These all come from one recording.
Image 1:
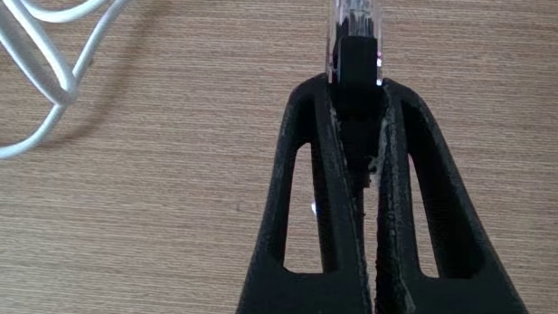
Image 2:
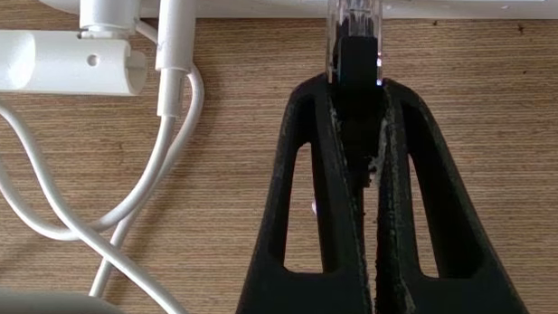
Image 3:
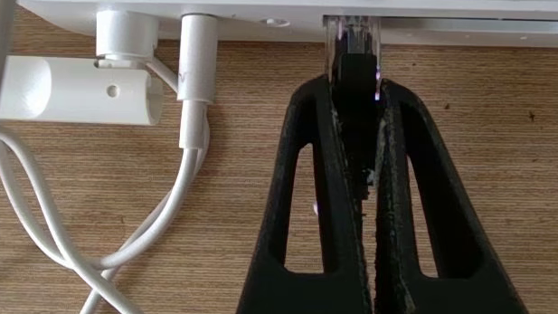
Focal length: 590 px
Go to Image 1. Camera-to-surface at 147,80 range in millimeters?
167 millimeters
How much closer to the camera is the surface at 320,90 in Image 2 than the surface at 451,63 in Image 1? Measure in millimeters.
40 millimeters
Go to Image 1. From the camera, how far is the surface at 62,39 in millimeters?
170 millimeters
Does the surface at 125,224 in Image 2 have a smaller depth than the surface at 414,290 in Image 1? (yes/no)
No
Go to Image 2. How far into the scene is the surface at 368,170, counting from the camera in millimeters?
120 millimeters
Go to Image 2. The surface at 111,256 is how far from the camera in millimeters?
146 millimeters
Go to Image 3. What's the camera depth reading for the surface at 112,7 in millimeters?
126 millimeters
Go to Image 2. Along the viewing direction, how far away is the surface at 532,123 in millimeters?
140 millimeters
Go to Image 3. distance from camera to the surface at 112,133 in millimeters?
153 millimeters
